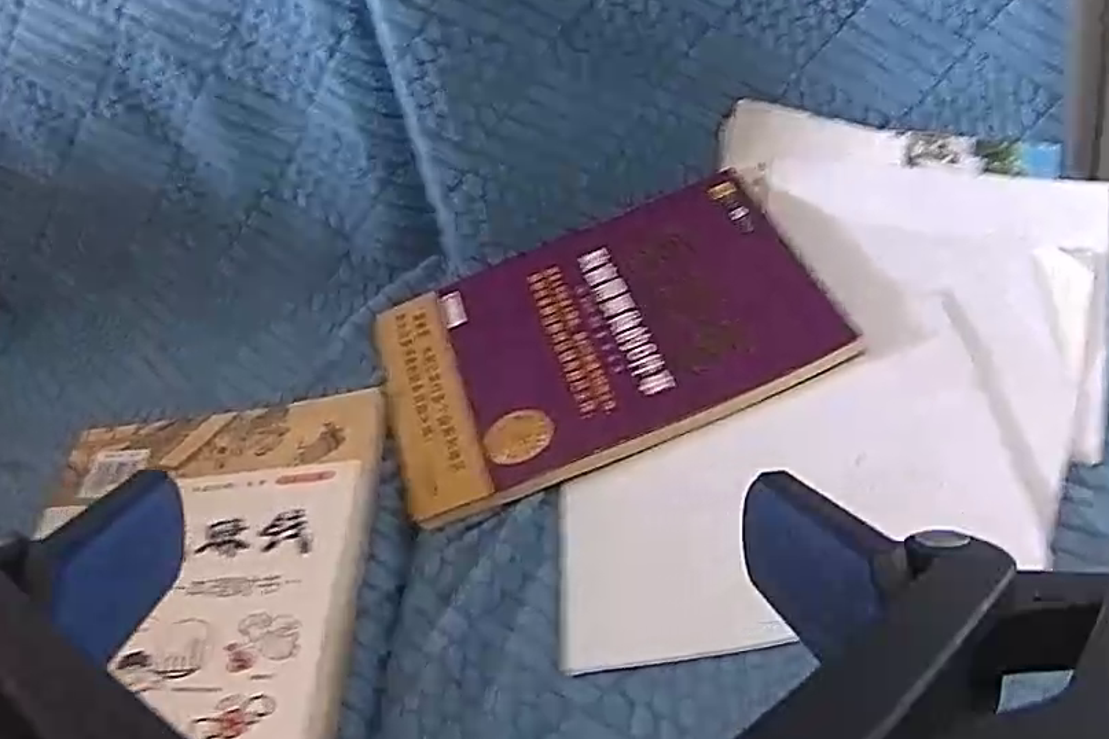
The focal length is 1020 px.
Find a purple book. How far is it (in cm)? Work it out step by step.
Position in the image: (642, 326)
Edge pixels: (393, 429), (798, 262)
Size in pixels = √((798 − 393)² + (429 − 262)²) = 438 px
Real size ≈ 21.2 cm
Distance = focal length × real size ÷ size in pixels = 1020 × 21.2 ÷ 438 = 49.4 cm
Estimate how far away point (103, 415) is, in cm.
56.0
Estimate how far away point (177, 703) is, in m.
0.362
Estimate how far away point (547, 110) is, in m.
0.518
